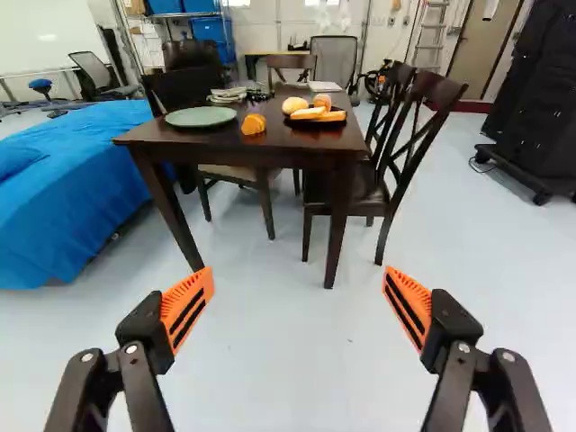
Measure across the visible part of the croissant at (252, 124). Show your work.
Physical size: about 7.6 cm
Edges: (242, 124), (265, 124)
Apparent size = 265 - 242 = 23 px
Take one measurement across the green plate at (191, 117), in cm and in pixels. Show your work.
Physical size: about 26.1 cm
Edges: (166, 117), (235, 117)
Apparent size = 235 - 166 = 69 px
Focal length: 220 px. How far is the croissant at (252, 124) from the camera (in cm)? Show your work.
Depth = focal length * physical size / apparent size = 220 * 7.6 / 23 = 72.7 cm
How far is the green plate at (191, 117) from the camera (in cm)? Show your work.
Depth = focal length * physical size / apparent size = 220 * 26.1 / 69 = 83.2 cm
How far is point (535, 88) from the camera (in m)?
1.694
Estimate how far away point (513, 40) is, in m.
3.616
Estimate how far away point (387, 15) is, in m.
3.494
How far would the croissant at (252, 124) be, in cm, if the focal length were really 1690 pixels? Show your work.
Depth = focal length * physical size / apparent size = 1690 * 7.6 / 23 = 558.4 cm
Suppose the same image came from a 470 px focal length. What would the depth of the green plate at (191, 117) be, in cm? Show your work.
Depth = focal length * physical size / apparent size = 470 * 26.1 / 69 = 177.8 cm
